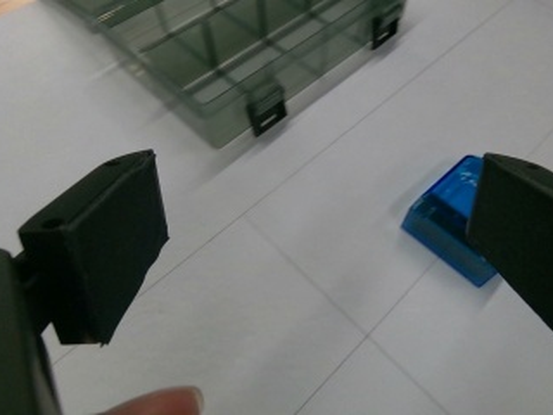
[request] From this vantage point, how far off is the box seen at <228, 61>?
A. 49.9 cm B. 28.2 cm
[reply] B
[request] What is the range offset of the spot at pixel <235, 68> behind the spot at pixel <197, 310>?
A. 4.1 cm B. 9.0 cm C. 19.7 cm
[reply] B
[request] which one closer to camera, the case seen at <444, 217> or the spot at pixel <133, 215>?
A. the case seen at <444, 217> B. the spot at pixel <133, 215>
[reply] B
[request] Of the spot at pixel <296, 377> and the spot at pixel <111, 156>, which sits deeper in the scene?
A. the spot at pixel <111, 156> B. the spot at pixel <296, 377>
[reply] A
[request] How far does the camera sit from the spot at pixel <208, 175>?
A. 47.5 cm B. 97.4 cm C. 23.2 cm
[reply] C
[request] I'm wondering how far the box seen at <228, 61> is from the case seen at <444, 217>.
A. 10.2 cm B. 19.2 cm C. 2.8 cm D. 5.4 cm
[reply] B
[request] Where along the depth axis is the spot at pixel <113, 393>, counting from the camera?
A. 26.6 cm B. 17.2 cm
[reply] B
